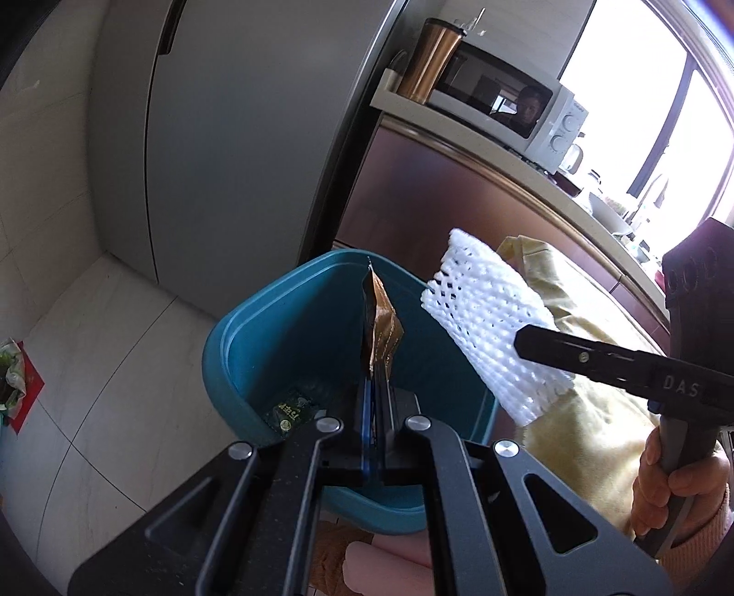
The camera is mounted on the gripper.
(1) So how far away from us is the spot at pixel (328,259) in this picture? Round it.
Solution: 0.24 meters
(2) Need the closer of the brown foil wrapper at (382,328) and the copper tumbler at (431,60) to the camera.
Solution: the brown foil wrapper
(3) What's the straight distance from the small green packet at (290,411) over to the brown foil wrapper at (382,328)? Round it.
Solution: 0.25 meters
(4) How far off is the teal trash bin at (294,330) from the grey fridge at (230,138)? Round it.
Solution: 0.45 meters
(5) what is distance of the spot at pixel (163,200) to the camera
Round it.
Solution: 0.58 meters
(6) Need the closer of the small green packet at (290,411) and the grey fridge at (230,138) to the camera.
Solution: the small green packet
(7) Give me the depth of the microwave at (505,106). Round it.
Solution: 0.53 meters
